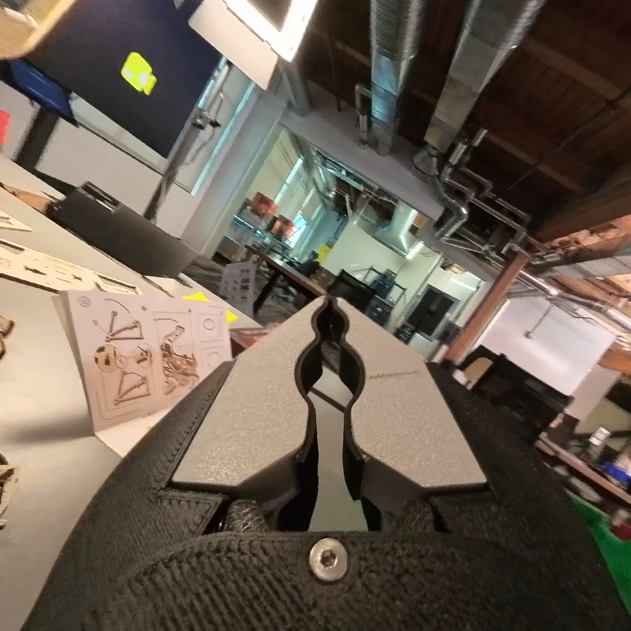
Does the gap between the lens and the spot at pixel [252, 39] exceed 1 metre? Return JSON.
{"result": false}

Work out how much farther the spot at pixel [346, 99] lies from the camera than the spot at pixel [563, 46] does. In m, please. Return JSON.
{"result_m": 2.6}

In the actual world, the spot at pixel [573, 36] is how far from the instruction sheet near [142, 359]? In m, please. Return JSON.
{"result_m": 3.7}

